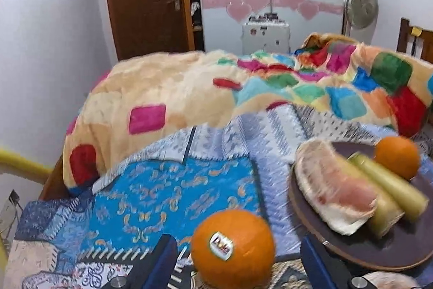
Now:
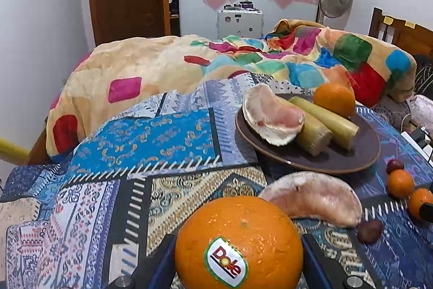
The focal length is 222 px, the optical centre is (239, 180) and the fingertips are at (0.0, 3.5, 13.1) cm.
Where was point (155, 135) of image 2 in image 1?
[188, 200]
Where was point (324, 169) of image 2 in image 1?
[395, 267]
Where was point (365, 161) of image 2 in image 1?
[432, 243]
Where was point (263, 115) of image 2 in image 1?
[325, 188]
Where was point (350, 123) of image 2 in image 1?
[418, 194]
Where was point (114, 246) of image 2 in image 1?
out of view
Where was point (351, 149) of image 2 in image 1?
[414, 221]
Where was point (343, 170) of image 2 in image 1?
[413, 265]
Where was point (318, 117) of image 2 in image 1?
[386, 187]
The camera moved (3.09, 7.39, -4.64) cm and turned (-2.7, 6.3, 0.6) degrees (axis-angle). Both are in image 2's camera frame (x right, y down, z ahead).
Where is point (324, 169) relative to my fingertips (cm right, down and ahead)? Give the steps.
Same point in image 1: (395, 267)
Lens distortion: too large to triangulate
Depth by eye ≈ 20.2 cm
Right of the camera ≈ 8.1 cm
Down from the camera ≈ -1.1 cm
Offset = (right, down, depth) - fingertips = (8.1, -1.1, 20.2) - (0.0, 3.5, 13.1) = (8.1, -4.6, 7.1) cm
Between the fingers? no
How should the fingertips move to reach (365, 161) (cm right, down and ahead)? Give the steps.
Same point in image 1: (432, 243)
Lens distortion: too large to triangulate
Depth by eye ≈ 22.2 cm
Right of the camera ≈ 14.4 cm
Down from the camera ≈ -2.3 cm
Offset = (right, down, depth) - fingertips = (14.4, -2.3, 22.2) - (0.0, 3.5, 13.1) = (14.4, -5.8, 9.1) cm
Between the fingers? no
